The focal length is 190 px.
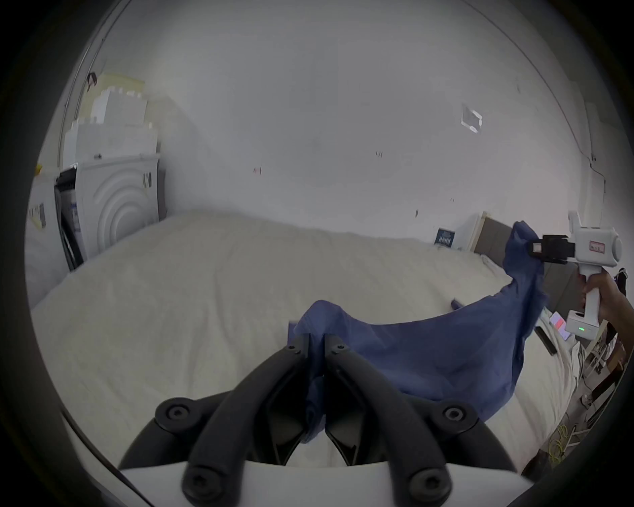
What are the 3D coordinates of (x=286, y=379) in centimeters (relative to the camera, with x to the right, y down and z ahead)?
(-1.3, 5.2, 6.7)

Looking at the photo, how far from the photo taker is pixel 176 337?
258 mm

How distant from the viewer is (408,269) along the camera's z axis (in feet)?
2.283

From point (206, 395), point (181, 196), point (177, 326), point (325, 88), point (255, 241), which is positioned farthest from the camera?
point (181, 196)

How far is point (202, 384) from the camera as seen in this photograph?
0.669 feet

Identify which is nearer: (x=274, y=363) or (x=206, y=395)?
(x=274, y=363)

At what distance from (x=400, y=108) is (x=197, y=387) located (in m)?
1.361

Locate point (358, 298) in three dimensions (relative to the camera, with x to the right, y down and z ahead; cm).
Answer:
(10.5, 11.5, 47.5)

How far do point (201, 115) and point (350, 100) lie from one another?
2.733ft

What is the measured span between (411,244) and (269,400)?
1110 mm

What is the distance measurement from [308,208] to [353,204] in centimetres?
25.4

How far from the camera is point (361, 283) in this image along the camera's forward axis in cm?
54.5

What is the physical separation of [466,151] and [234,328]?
1.567 metres

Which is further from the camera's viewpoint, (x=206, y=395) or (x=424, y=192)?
(x=424, y=192)

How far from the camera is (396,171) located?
3.207ft

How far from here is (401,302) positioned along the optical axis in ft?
1.585

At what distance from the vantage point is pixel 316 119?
841 mm

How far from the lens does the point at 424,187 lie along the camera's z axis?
3.357 feet

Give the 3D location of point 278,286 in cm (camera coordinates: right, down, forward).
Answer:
(-9.5, 8.3, 46.3)

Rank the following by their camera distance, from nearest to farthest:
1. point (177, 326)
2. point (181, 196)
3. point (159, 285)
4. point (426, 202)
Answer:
point (177, 326)
point (159, 285)
point (181, 196)
point (426, 202)

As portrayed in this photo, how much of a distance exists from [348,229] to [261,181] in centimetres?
56.4

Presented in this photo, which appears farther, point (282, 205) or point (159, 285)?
point (282, 205)

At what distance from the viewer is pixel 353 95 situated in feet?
2.569
